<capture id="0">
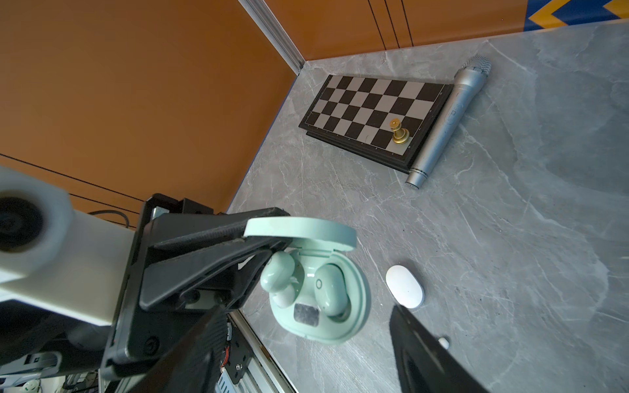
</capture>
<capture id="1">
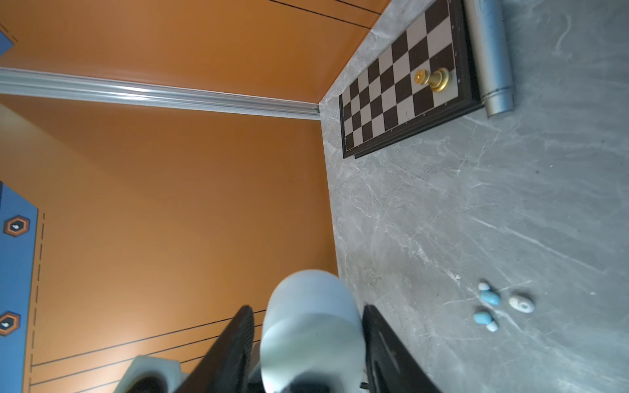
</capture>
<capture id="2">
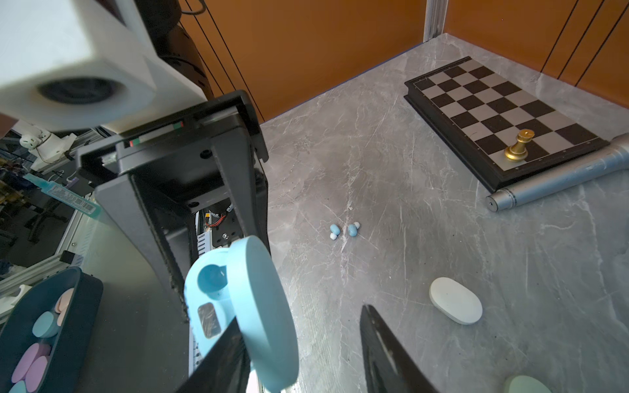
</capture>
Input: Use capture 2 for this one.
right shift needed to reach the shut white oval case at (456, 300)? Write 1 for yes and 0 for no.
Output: 1
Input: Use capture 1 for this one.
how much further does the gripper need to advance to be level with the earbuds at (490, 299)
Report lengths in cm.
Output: 13.3 centimetres.
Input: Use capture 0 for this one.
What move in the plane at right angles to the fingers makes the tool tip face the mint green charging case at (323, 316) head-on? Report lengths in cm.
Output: Roughly 0.9 centimetres to the right and 1.0 centimetres down.
